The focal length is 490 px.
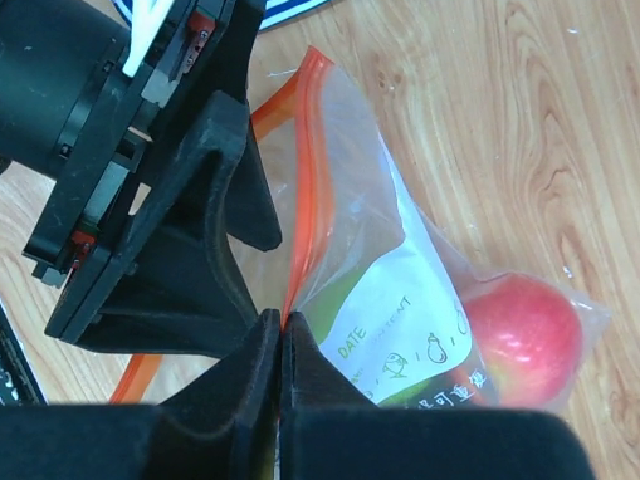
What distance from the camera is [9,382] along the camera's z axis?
0.28 m

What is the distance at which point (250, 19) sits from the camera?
0.615ft

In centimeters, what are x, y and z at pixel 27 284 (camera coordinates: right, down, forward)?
(-17.6, 2.7, 28.5)

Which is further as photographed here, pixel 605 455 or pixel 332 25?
pixel 605 455

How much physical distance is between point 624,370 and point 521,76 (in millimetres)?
225

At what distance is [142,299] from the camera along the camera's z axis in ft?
0.54

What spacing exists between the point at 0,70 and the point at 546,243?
0.33 m

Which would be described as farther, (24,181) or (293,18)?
(293,18)

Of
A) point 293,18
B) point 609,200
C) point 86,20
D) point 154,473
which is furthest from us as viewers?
point 609,200

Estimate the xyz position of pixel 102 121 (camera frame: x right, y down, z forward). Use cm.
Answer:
(-5.9, -3.2, 13.2)

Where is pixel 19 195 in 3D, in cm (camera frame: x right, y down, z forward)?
(-17.8, -2.6, 28.3)

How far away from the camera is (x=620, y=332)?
35.8 centimetres

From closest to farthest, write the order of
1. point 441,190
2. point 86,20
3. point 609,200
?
point 86,20 < point 441,190 < point 609,200

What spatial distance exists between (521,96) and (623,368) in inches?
8.33

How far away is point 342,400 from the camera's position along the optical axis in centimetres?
8.1

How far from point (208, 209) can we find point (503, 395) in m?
0.22

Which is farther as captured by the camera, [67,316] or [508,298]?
[508,298]

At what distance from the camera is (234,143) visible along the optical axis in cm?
11.8

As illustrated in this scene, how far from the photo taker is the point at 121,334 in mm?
173

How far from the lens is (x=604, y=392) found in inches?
14.07

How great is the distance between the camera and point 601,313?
0.35 m

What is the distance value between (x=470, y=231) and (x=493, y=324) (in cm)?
7.8

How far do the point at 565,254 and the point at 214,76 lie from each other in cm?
27.5
